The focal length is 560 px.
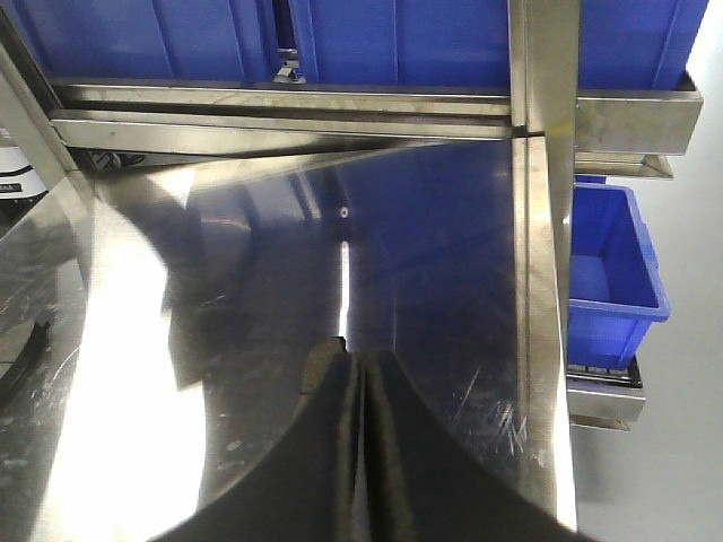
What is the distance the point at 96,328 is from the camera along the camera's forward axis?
1.626ft

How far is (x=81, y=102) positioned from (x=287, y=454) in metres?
0.780

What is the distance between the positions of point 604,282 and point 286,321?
87.6 cm

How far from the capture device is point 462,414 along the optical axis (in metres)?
0.361

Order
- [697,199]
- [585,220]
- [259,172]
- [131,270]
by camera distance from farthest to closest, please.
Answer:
1. [697,199]
2. [585,220]
3. [259,172]
4. [131,270]

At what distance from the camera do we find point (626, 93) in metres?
0.611

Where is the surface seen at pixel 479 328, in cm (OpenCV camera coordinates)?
(8.8, 5.6, 41.2)

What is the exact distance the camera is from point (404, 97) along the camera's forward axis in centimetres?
64.7

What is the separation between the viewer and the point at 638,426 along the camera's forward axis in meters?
1.140

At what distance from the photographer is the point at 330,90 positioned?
2.172 ft

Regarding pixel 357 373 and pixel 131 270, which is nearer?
pixel 357 373

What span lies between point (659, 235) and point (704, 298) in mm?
217

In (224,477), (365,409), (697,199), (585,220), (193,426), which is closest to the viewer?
(365,409)

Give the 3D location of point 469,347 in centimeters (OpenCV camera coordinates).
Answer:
(7.8, 6.8, 40.0)

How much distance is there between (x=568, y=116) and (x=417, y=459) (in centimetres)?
56.2

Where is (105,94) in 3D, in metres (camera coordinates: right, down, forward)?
(-0.327, -0.203, 0.723)

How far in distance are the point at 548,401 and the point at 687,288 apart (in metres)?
1.178

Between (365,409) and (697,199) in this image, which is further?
(697,199)

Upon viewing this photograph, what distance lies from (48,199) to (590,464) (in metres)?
1.053

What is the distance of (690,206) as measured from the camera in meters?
1.494

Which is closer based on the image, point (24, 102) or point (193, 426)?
point (193, 426)

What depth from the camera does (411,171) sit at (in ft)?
1.935

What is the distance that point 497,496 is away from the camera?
0.065m
